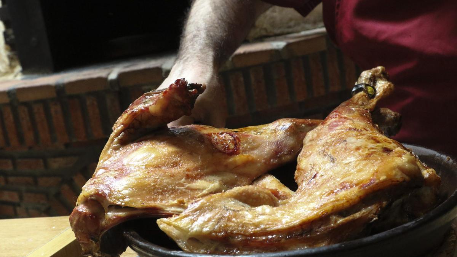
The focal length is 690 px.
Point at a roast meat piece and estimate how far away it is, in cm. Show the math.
Position in the image: (324, 192)
Edge pixels: (182, 247), (408, 151)
Size in pixels = sqrt((408 - 182)**2 + (247 - 151)**2) = 246 px
Actual size ~ 30.0 cm
Depth = focal length * actual size / size in pixels = 690 * 30.0 / 246 = 84.1 cm
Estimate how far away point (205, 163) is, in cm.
97.5
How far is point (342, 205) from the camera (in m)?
0.824
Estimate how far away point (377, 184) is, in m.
0.830
